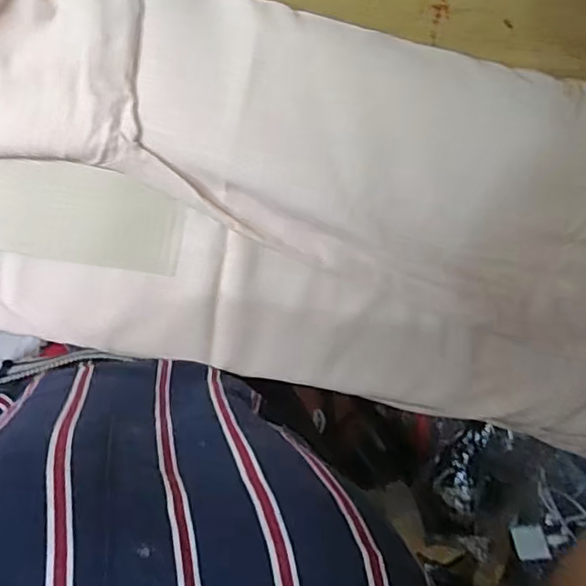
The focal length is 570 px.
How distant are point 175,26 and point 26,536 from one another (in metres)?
0.301

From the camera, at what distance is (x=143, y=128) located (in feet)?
1.165

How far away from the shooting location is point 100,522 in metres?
0.219

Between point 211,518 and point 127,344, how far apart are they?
0.597ft

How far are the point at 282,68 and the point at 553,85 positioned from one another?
7.50 inches

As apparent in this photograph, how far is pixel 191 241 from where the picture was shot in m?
0.397

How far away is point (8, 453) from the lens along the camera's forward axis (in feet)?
0.779

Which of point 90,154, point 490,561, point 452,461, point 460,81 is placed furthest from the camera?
point 452,461

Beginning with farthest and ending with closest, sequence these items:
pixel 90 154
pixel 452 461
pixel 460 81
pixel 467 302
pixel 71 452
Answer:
pixel 452 461, pixel 467 302, pixel 460 81, pixel 90 154, pixel 71 452

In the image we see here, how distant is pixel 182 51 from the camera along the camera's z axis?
355 mm

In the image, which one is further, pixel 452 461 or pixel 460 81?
pixel 452 461

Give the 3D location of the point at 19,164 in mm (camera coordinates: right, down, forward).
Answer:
(-183, -86, 355)

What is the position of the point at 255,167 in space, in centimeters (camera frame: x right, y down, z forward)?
(-2.5, -8.3, 36.7)

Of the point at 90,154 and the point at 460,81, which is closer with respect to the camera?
the point at 90,154

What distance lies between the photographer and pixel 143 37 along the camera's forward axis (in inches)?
13.79

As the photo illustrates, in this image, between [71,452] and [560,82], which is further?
[560,82]

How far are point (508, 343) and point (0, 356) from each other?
40.1 cm

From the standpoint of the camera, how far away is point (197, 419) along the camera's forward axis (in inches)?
13.00

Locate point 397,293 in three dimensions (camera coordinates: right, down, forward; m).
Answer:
(0.073, -0.002, 0.435)

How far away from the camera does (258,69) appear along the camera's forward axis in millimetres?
356

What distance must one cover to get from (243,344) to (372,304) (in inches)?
3.87

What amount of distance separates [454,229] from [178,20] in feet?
0.784

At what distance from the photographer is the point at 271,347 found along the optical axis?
426mm
